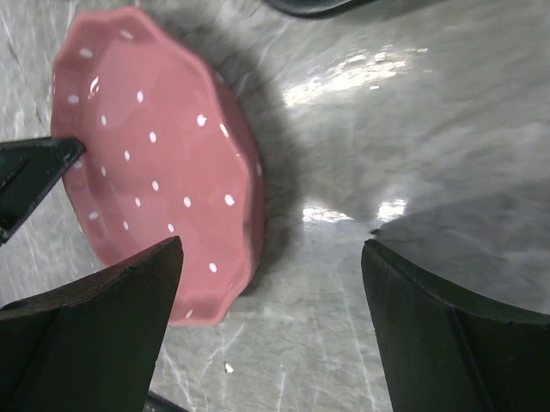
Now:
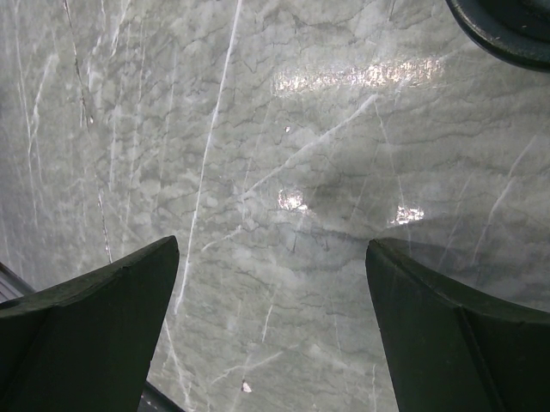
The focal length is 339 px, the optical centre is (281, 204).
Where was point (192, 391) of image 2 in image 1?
[190, 389]
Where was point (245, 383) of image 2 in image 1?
[226, 364]
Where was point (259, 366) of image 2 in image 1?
[232, 344]
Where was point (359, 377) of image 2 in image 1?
[305, 325]
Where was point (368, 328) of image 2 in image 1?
[298, 276]
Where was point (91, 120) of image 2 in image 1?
hidden
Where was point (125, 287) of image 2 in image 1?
on the gripper
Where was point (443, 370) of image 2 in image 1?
on the gripper
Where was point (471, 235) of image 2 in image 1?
[342, 168]
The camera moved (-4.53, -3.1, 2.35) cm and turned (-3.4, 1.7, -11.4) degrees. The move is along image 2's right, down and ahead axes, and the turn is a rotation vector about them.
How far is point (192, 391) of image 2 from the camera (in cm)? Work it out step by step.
Match in image 1: (190, 389)
Lens distortion: small
Corrected for the turn = (190, 389) rotated by (3.4, -1.7, 11.4) degrees = (150, 344)
Disparity in y = 344 − 391 = -47 px
Pixels from centre = 344 − 204 = 140 px
Depth = (focal length × move down − pixels from centre × move ahead) / disparity = (339 × (-3.1) − 140 × 2.35) / (-47) = (-1050.9 − 329) / (-47) = -1379.9 / (-47) = 29.4 cm
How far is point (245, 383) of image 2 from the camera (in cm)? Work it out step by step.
Match in image 1: (226, 364)
Lens distortion: small
Corrected for the turn = (226, 364) rotated by (3.4, -1.7, 11.4) degrees = (189, 327)
Disparity in x = 189 − 245 = -56 px
Pixels from centre = 189 − 281 = -92 px
Depth = (focal length × move right − pixels from centre × move ahead) / disparity = (339 × (-4.53) − (-92) × 2.35) / (-56) = (-1535.67 − (-216.2)) / (-56) = -1319.47 / (-56) = 23.6 cm
